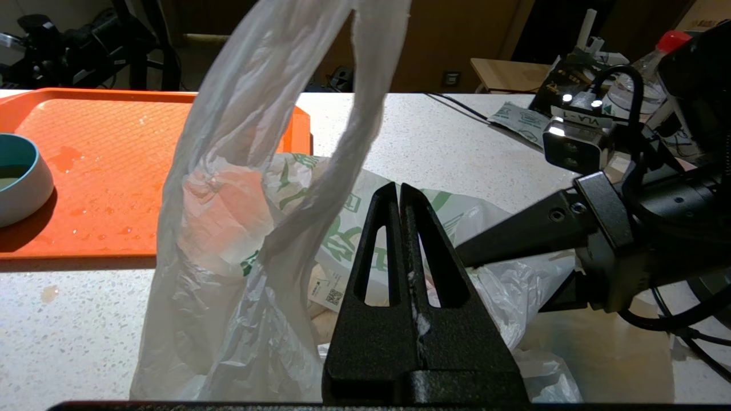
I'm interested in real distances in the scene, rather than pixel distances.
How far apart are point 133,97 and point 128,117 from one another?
45 mm

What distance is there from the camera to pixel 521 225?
0.686ft

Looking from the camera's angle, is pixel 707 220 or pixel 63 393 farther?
pixel 63 393

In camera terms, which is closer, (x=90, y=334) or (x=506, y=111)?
(x=90, y=334)

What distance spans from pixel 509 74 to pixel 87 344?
1.392 m

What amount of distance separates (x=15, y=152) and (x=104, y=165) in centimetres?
8.6

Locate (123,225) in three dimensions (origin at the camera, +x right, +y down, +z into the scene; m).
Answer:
(-0.278, 0.018, 0.418)

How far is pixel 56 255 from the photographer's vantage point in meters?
0.378

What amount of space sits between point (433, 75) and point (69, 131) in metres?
1.514

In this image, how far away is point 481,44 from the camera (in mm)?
1671

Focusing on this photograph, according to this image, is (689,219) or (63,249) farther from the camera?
(63,249)

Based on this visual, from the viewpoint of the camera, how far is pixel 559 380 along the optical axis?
0.992 feet

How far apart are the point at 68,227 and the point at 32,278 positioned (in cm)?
6.4

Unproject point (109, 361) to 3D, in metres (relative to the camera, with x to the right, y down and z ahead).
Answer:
(-0.228, 0.135, 0.324)

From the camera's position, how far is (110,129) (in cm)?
51.7

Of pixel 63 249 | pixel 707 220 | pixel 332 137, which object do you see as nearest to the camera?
pixel 707 220

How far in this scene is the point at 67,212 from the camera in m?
0.418

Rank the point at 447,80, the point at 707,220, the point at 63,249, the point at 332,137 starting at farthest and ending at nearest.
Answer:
the point at 447,80 > the point at 332,137 > the point at 63,249 > the point at 707,220

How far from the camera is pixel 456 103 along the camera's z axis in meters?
0.674

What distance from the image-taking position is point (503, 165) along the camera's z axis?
22.87 inches

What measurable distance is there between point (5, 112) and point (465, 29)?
159.2cm

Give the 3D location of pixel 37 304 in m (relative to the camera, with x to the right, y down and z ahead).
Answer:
(-0.314, 0.091, 0.349)

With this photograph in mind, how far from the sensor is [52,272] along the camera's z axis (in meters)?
0.371
